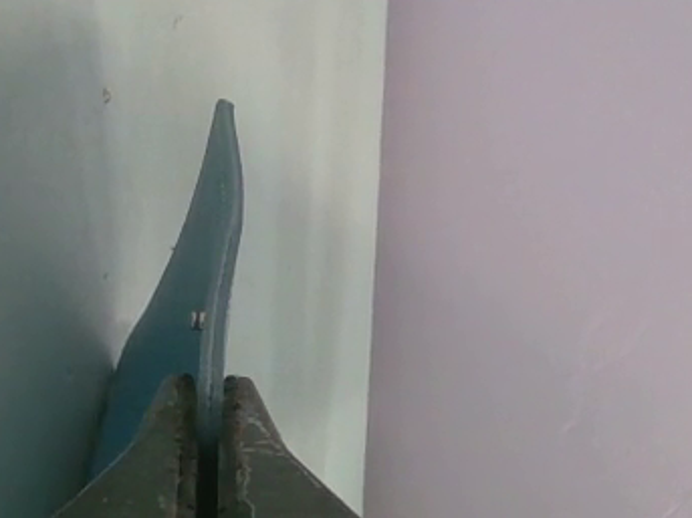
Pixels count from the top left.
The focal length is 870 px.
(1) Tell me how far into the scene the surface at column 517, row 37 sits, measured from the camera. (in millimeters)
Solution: 796
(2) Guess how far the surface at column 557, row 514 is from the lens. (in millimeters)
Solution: 762
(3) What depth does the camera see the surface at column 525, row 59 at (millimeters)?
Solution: 793
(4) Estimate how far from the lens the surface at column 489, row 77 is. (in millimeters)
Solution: 797
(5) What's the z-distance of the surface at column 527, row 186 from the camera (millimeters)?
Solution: 785
